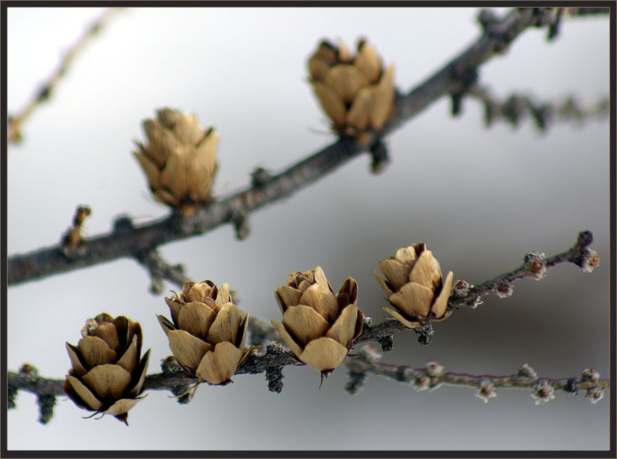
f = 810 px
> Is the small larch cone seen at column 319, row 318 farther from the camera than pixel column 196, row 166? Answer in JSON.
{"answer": false}
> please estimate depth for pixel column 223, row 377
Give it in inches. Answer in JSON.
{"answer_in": 4.6}
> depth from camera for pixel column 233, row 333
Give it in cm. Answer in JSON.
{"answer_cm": 11.5}
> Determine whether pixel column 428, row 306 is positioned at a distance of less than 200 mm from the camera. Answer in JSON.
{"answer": true}
